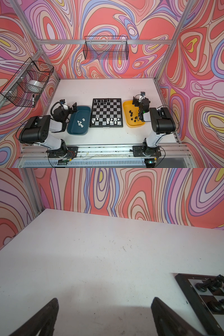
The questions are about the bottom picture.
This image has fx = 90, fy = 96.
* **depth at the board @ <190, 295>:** 8.1 inches
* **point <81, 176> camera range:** 14.2 inches
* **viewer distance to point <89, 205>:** 16.9 inches
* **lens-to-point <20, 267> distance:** 7.1 inches
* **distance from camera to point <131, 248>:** 11.6 inches
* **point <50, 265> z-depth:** 7.9 inches
